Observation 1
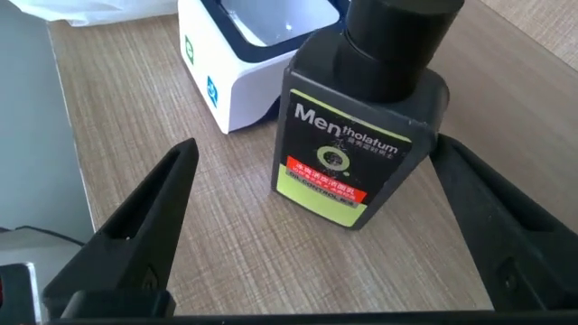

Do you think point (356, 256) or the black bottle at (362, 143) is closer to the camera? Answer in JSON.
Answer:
{"answer": "black bottle at (362, 143)"}
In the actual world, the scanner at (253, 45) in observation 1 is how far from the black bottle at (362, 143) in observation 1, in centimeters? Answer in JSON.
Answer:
{"answer_cm": 10.8}
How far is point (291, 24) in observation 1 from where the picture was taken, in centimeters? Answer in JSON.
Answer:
{"answer_cm": 20.0}
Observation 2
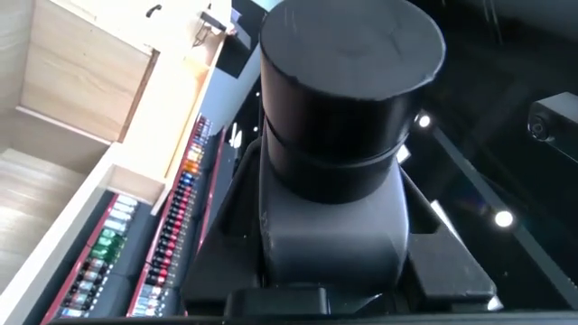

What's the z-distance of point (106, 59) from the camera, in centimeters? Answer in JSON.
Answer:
{"answer_cm": 72.0}
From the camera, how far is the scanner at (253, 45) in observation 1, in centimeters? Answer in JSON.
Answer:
{"answer_cm": 18.7}
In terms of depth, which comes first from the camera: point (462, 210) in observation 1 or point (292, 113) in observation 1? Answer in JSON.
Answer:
{"answer": "point (462, 210) in observation 1"}
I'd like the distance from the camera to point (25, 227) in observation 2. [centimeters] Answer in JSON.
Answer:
{"answer_cm": 68.7}
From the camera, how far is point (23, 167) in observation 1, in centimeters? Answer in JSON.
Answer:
{"answer_cm": 87.2}
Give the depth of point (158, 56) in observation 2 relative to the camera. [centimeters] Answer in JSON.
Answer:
{"answer_cm": 73.1}
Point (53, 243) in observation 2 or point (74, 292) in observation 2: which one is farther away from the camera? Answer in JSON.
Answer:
{"answer": "point (74, 292) in observation 2"}
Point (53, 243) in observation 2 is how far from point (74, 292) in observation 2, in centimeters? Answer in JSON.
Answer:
{"answer_cm": 16.1}
